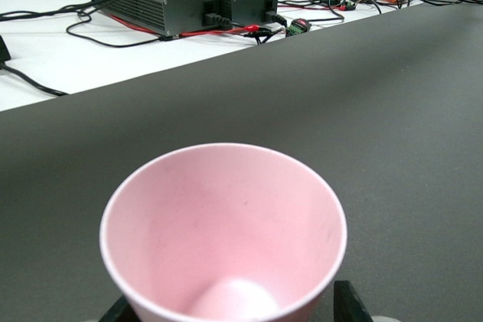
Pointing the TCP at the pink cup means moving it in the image up.
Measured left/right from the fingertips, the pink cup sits 0.8cm left.
